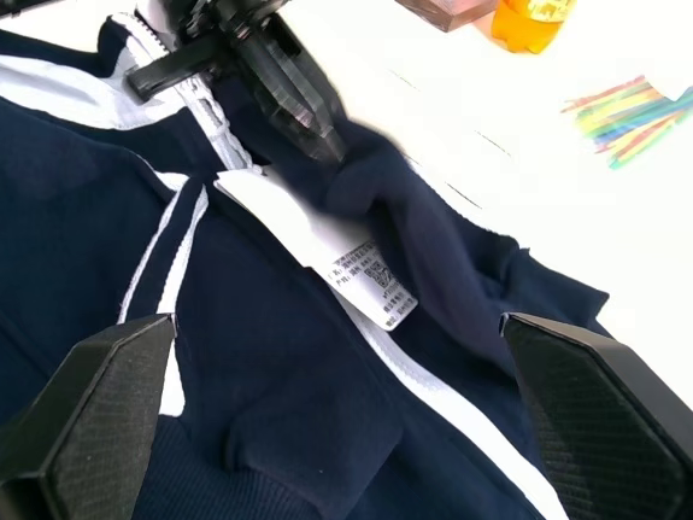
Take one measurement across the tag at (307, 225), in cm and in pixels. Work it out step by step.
Actual span ~ 11.0 cm
Endpoints: (238, 170), (412, 309)
Apparent span = sqrt((412 - 238)**2 + (309 - 170)**2) = 223 px
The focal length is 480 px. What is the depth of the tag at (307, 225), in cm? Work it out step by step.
Depth = focal length * actual span / apparent span = 480 * 11.0 / 223 = 23.7 cm
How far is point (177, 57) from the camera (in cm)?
23.6
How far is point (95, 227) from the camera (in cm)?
21.5
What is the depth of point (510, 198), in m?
0.342
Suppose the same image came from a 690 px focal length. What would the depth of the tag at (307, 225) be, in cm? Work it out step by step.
Depth = focal length * actual span / apparent span = 690 * 11.0 / 223 = 34.0 cm
